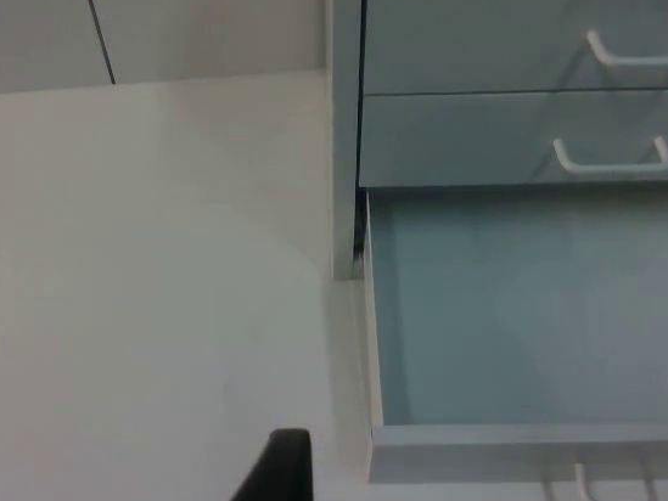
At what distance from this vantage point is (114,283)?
564mm

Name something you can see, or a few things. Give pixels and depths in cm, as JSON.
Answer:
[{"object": "grey wall", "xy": [10, 21], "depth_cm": 64.9}]

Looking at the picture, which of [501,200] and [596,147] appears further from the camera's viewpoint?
[501,200]

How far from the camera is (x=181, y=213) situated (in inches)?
24.12

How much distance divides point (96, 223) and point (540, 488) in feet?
1.274

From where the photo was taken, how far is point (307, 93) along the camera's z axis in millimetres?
717

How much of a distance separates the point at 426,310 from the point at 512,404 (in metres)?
0.088

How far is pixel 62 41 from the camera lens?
2.203 ft

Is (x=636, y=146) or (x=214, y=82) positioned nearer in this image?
(x=636, y=146)

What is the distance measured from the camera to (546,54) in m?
0.423

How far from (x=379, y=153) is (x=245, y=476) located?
0.220m

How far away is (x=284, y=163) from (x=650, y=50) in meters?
0.319

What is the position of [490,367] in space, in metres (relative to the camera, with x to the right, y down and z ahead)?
(0.107, 0.081, 0.510)

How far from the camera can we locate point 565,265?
22.08 inches

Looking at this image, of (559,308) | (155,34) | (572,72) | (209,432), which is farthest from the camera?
(155,34)

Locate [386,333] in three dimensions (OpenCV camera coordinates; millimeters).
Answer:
(37, 59, 522)

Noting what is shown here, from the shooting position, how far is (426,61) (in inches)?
16.63

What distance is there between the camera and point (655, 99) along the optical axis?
45.3 cm
